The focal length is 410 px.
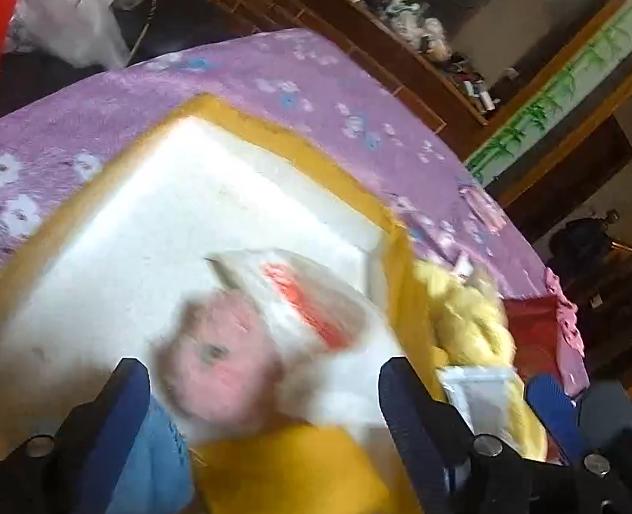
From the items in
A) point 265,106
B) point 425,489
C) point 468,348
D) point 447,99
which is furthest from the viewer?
point 447,99

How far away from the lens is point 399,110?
73.6 cm

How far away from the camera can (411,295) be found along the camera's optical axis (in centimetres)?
26.8

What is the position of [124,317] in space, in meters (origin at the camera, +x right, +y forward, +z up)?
(-0.079, 0.156, -0.025)

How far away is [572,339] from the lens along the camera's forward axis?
29.03 inches

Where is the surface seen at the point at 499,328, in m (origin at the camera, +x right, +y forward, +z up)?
(0.140, 0.283, -0.053)

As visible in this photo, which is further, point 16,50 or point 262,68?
point 16,50

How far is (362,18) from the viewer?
110.5cm

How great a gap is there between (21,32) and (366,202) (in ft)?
2.567

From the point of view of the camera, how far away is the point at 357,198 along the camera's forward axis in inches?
11.92

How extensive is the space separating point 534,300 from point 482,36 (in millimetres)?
1261

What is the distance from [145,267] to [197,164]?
10.0cm

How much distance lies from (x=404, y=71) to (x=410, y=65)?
27 millimetres

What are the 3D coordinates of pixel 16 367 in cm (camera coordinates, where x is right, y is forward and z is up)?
(-10.3, 11.1, -3.9)

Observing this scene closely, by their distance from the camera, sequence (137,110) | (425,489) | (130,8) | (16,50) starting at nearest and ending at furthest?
(425,489) → (137,110) → (16,50) → (130,8)

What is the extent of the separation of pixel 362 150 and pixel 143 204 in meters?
0.336

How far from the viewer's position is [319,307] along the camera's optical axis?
0.192m

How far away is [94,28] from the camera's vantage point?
0.692 metres

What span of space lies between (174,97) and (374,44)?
107.4 centimetres

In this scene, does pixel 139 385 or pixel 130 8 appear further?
pixel 130 8

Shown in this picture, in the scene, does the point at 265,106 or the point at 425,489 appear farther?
the point at 265,106

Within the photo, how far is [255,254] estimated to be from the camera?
8.22 inches

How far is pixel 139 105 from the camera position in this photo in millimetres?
240
